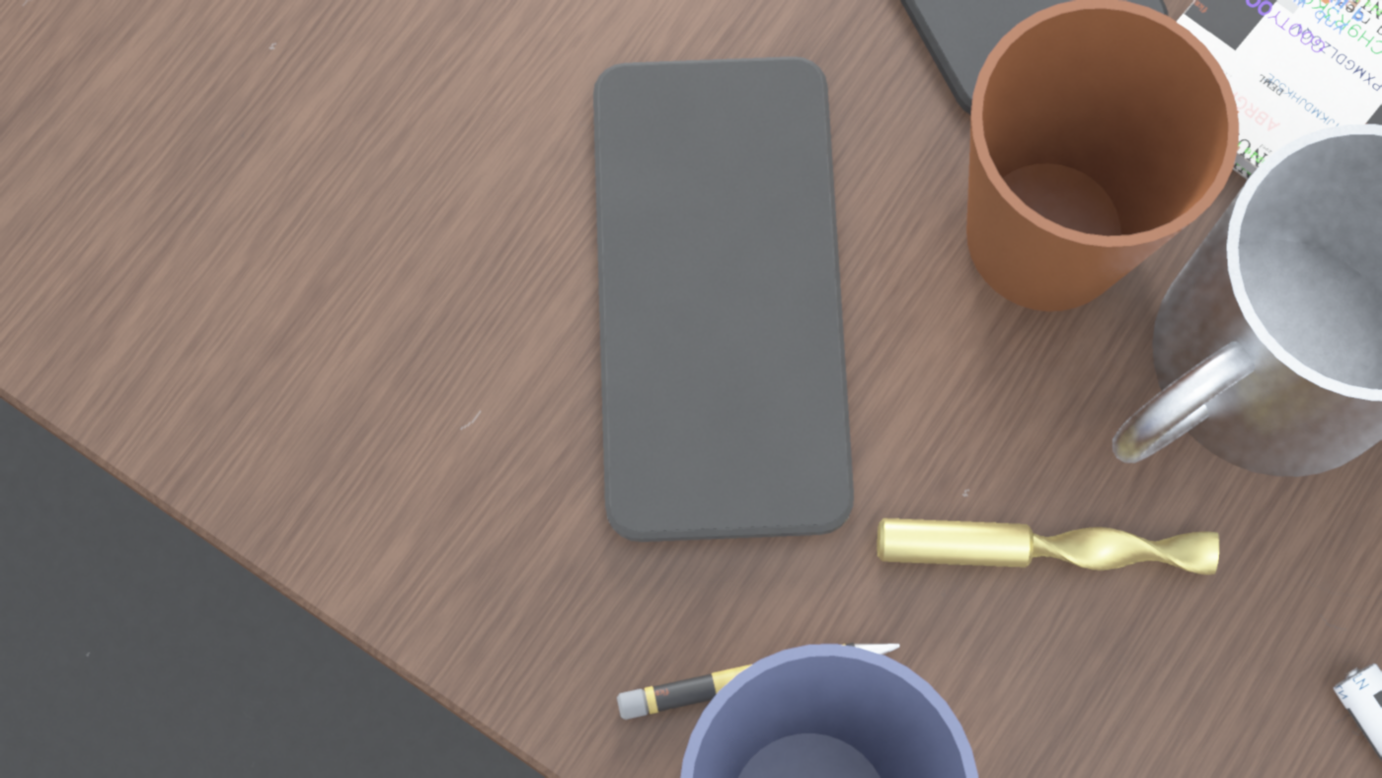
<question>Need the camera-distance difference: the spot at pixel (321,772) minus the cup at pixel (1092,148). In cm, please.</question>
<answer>By about 74.9 centimeters.</answer>
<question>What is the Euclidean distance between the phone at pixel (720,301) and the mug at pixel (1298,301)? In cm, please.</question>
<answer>I'd say 18.2 centimeters.</answer>
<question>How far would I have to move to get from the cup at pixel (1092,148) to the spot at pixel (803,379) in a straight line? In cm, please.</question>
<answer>Looks like 11.7 centimeters.</answer>
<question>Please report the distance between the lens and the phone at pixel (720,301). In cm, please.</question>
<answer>Its depth is about 61.3 centimeters.</answer>
